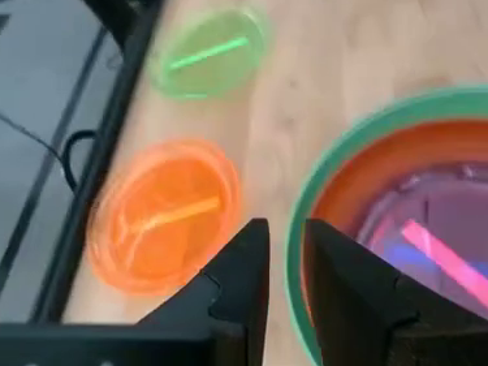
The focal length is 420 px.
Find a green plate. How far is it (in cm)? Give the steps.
Pixel: (206, 63)
Endpoints: (155, 84), (264, 30)
Size in pixels = √((264 − 155)² + (84 − 30)²) = 122 px
True size ≈ 15.0 cm
Depth = focal length × true size ÷ size in pixels = 420 × 15.0 ÷ 122 = 51.6 cm
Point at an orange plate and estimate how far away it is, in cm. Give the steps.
Pixel: (165, 210)
Endpoints: (100, 277), (226, 156)
Size in pixels = √((226 − 100)² + (277 − 156)²) = 175 px
True size ≈ 16.0 cm
Depth = focal length × true size ÷ size in pixels = 420 × 16.0 ÷ 175 = 38.4 cm
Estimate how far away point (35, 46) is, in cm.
262.1
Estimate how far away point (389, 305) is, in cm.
6.3
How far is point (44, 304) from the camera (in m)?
0.378
